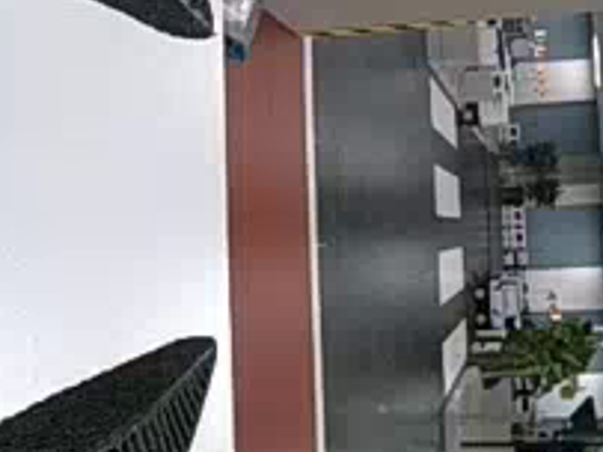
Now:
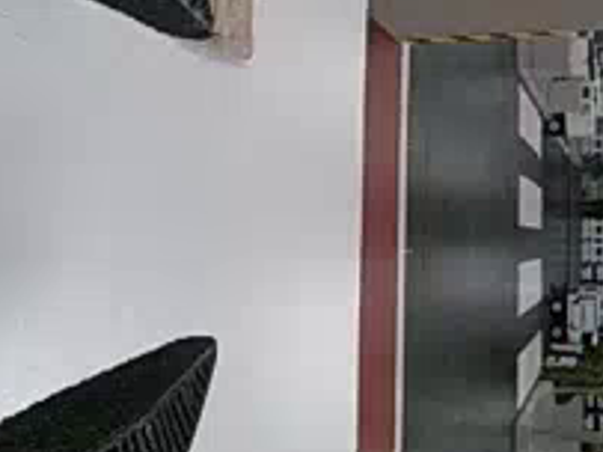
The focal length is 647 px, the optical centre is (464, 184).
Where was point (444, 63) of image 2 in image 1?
[348, 56]
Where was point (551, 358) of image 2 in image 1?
[476, 344]
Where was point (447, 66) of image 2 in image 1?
[352, 59]
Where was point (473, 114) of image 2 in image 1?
[384, 106]
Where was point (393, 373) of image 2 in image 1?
[312, 369]
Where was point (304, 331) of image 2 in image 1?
[163, 311]
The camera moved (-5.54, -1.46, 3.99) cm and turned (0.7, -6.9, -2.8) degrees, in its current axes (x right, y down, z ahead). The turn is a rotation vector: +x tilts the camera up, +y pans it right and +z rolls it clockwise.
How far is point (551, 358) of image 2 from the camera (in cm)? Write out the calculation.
In image 1: (476, 344)
Lens distortion: small
With the camera's turn undone = (476, 344) rotated by (-0.7, 6.9, 2.8) degrees = (546, 356)
Parallax in x = 546 - 551 = -5 px, too small to triangulate
Estimated depth: about 891.4 cm
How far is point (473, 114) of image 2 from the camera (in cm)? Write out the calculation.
In image 1: (384, 106)
Lens distortion: small
With the camera's turn undone = (384, 106) rotated by (-0.7, 6.9, 2.8) degrees = (466, 113)
Parallax in x = 466 - 473 = -7 px, too small to triangulate
Estimated depth: about 473.8 cm
